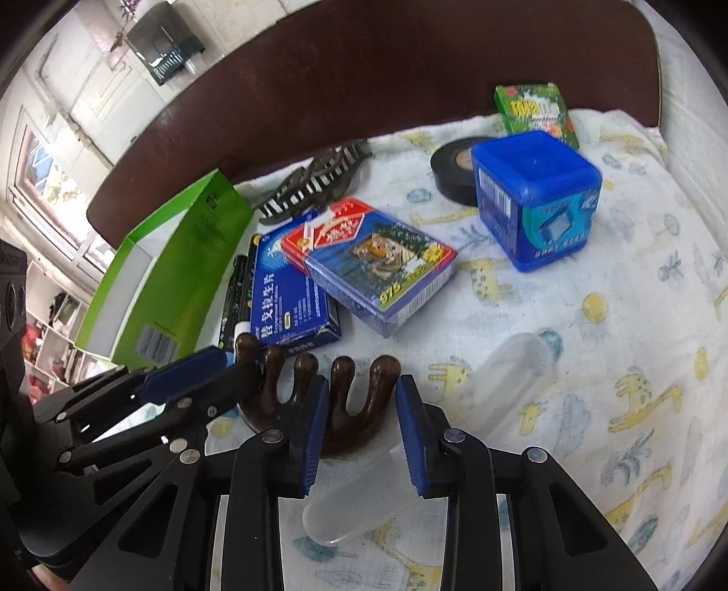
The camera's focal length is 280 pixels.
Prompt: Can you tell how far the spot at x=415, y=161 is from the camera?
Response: 8.4 inches

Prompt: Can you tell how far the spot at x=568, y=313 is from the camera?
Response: 4.2 inches

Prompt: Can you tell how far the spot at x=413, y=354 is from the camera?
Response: 5.1 inches

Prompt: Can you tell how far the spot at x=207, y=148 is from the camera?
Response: 9.3 inches

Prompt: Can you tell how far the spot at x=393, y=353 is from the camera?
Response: 5.3 inches

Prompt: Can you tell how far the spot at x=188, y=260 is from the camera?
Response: 8.0 inches

